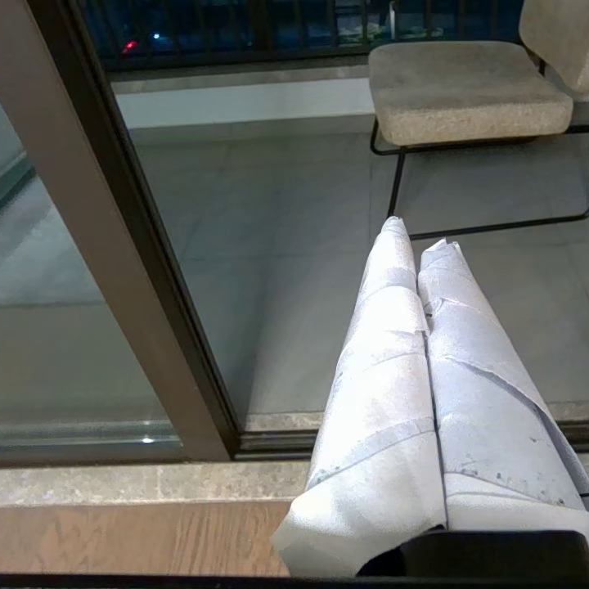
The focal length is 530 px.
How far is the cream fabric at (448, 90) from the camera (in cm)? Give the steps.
Actual size ≈ 52.3 cm
Edges: (372, 96), (551, 83)
Size in pixels = √((551 - 372)² + (96 - 83)²) = 179 px
Distance = focal length · actual size / size in pixels = 530 · 52.3 / 179 = 154.9 cm
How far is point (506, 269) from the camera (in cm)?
156.1
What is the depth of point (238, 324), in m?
1.466
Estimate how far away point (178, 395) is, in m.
0.964
